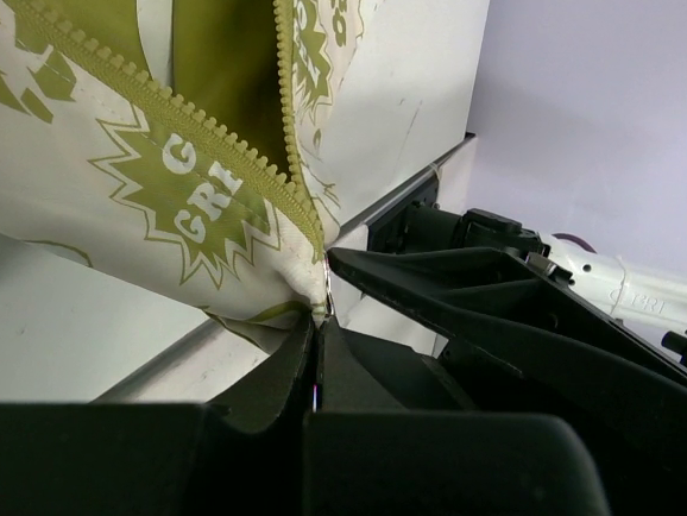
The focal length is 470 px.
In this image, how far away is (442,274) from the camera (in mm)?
179

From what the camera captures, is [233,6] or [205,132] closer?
[205,132]

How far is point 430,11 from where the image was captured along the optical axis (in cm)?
44.3

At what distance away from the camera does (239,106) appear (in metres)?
0.191

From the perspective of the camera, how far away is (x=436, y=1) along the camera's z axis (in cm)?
45.2

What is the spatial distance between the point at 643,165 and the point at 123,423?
761 mm

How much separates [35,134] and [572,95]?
69.6 cm

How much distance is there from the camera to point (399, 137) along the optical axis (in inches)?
18.51

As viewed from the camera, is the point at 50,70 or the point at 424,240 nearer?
the point at 50,70

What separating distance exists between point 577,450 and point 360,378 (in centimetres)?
6.1

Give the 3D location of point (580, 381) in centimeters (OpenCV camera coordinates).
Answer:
(6.7, 3.5, 13.1)

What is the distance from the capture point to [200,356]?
276mm

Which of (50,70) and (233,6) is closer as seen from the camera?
(50,70)

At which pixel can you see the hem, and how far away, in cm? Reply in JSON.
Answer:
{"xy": [277, 288], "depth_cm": 13.6}

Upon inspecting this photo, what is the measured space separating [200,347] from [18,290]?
118mm

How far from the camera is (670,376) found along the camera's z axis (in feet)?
0.449

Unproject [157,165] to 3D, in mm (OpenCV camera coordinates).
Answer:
(-48, -23, 118)

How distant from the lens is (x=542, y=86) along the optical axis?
0.662m
